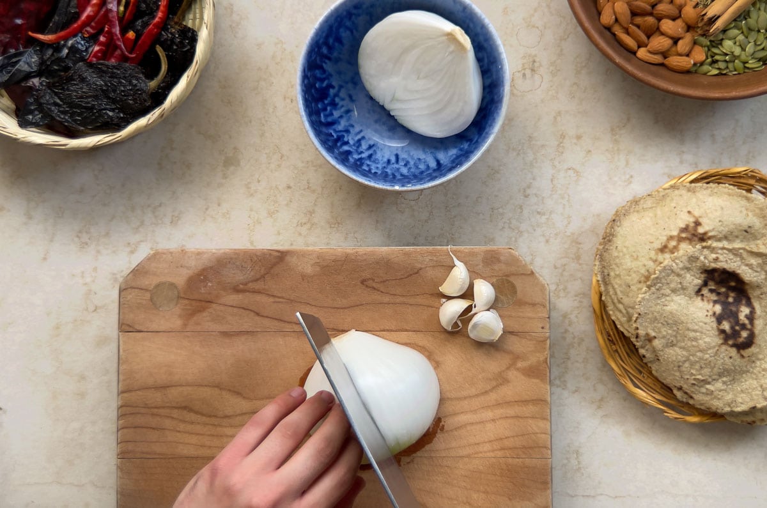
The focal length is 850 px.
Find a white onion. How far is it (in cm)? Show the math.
Pixel: (387, 385)
Edges: (333, 339), (431, 422)
Span in pixels = sqrt((431 - 333)**2 + (422 - 339)**2) = 128 px
Physical span ~ 8.7 cm
Depth = focal length * physical span / span in pixels = 850 * 8.7 / 128 = 57.8 cm
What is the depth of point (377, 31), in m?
0.595
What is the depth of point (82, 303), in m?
0.674
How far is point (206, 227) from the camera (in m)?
0.668
